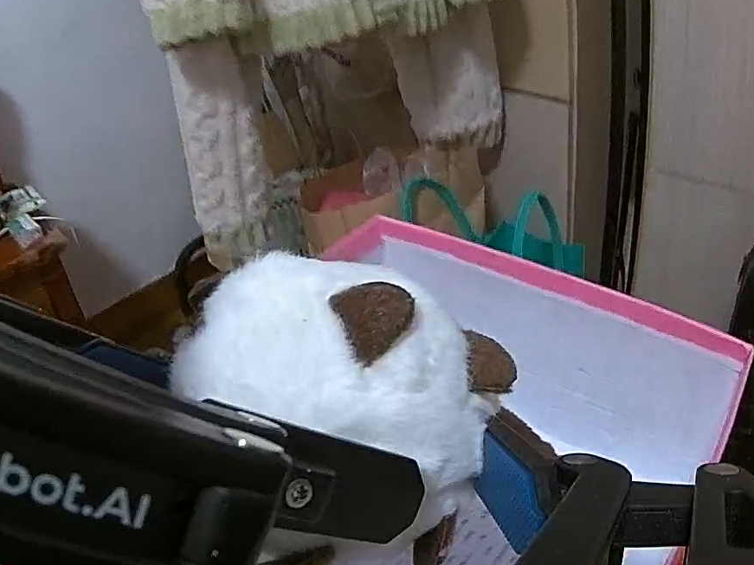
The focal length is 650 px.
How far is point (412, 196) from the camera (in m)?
1.024
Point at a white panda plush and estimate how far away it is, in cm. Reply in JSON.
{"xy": [348, 350], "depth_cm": 13.2}
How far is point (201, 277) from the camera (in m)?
1.641
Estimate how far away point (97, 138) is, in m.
1.344
